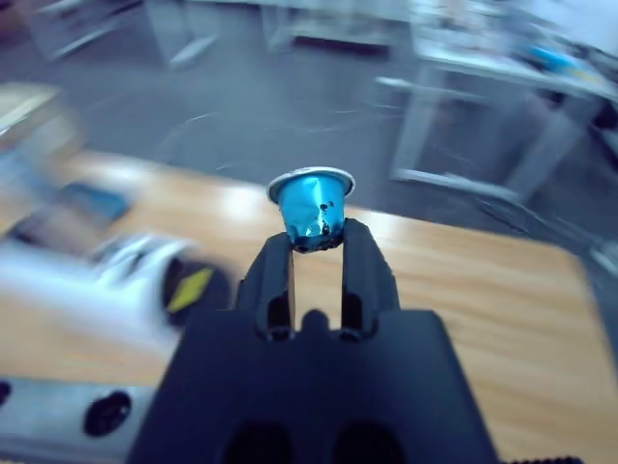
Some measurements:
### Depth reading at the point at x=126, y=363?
Approximately 0.42 meters.

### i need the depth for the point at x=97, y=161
Approximately 0.66 meters.

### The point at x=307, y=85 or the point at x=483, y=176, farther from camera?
The point at x=307, y=85.

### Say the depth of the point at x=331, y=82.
Approximately 2.53 meters.

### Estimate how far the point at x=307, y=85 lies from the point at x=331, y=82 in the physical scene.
Approximately 0.23 meters.

